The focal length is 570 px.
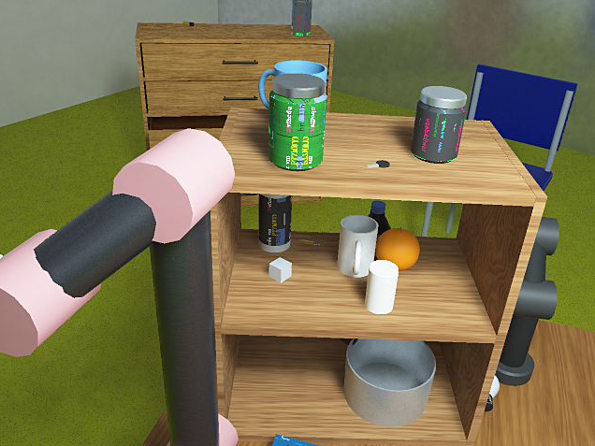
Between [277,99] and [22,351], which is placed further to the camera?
[277,99]

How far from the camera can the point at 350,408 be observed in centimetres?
108.5

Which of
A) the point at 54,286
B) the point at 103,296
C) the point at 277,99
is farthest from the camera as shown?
the point at 103,296

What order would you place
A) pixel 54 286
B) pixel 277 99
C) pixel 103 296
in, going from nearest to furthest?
pixel 54 286, pixel 277 99, pixel 103 296

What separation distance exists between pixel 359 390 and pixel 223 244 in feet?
1.279

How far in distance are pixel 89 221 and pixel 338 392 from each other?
0.685m

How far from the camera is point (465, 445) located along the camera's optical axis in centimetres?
103.2

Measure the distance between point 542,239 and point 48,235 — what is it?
886mm

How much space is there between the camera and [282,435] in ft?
3.371

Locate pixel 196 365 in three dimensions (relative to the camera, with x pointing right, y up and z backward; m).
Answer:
(-0.129, -0.183, -0.738)

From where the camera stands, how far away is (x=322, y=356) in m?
1.202

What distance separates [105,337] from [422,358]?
139.7 cm

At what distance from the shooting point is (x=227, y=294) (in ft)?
3.166

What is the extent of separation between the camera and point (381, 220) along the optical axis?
1175 millimetres

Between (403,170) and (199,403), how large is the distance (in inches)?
16.99

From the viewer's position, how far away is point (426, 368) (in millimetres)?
1113

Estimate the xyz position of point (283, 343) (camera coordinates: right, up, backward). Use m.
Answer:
(-0.029, -0.261, -1.233)

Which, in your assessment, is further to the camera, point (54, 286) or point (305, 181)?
point (305, 181)

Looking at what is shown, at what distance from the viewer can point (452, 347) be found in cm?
114.5

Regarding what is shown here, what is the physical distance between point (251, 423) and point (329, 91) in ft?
6.637

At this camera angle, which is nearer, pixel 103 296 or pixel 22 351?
pixel 22 351

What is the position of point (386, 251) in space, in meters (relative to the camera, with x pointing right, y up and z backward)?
(0.159, -0.052, -1.006)

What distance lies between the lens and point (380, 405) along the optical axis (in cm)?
102.3
